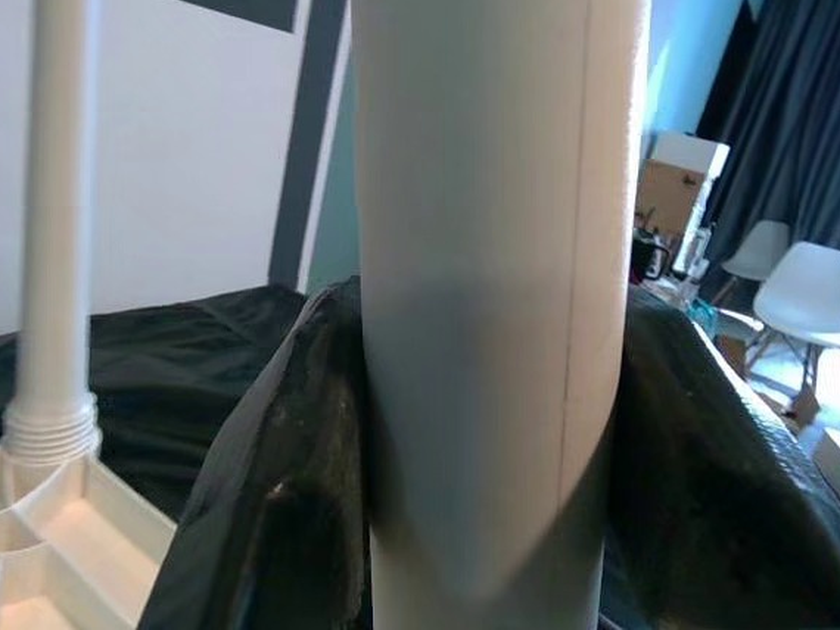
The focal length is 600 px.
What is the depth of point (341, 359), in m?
0.07
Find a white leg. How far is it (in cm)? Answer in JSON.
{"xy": [501, 49], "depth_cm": 5.7}
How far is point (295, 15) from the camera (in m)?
0.79
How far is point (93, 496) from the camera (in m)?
0.34
